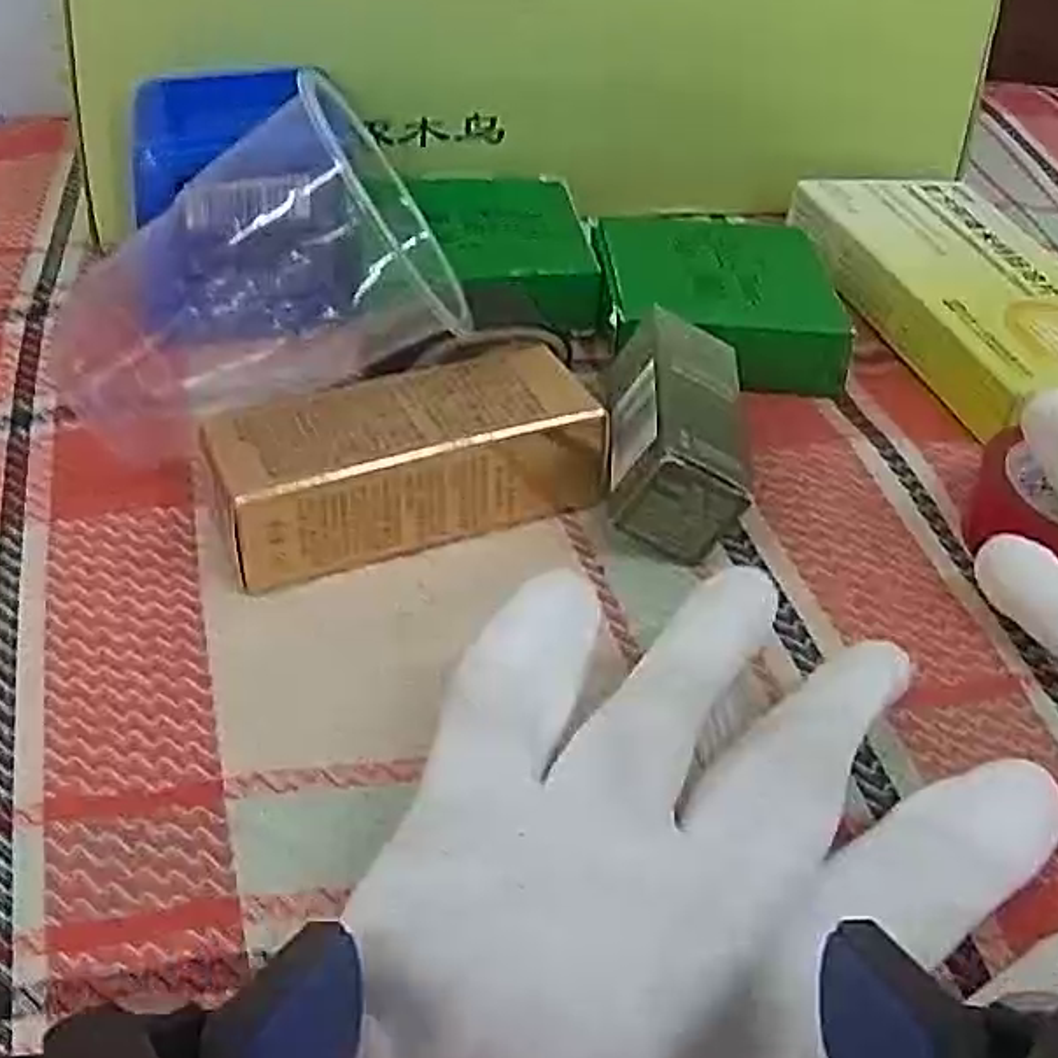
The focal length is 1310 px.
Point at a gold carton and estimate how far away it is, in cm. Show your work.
Location: (414, 461)
Opposite edges: (218, 509), (604, 413)
Apparent size = √((604 - 218)² + (509 - 413)²) = 398 px
Real size ≈ 8.2 cm
Depth = focal length × real size / apparent size = 1310 × 8.2 / 398 = 27.0 cm
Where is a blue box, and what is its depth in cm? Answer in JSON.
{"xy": [181, 119], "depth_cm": 29.4}
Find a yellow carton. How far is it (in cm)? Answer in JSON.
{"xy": [959, 286], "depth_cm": 34.4}
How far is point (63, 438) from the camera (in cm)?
28.9
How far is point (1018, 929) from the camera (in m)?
0.207
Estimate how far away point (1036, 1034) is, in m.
0.097
